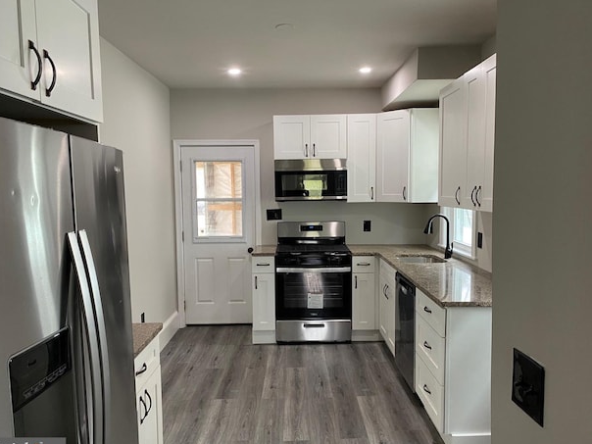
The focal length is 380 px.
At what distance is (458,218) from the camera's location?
11.4 feet

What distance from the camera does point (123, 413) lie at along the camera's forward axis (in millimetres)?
1230

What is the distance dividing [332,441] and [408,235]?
255cm

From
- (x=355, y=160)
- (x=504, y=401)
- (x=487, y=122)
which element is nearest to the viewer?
(x=504, y=401)

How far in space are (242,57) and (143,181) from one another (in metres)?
1.38

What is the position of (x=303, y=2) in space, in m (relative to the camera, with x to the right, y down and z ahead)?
(0.04, -1.26, 2.22)

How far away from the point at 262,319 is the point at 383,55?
2632 millimetres

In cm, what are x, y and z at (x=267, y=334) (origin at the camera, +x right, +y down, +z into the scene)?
(-29, 113, 383)

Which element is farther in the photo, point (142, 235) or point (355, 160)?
point (355, 160)

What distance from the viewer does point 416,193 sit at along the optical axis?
366 centimetres

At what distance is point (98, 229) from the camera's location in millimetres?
1114

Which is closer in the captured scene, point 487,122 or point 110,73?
point 487,122

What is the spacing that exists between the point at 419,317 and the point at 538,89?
1.98m

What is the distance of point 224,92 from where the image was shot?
422cm

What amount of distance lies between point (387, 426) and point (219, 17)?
2.81m

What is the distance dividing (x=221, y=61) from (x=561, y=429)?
3303mm

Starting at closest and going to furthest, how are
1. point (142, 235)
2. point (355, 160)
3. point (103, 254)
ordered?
1. point (103, 254)
2. point (142, 235)
3. point (355, 160)

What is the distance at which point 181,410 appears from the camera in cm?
267

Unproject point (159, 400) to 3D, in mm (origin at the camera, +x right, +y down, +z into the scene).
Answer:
(-632, 826, 1769)

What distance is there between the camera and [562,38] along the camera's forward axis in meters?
0.69

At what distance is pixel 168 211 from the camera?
4130 mm

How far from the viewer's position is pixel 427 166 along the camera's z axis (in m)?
3.65

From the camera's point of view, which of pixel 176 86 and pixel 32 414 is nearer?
pixel 32 414
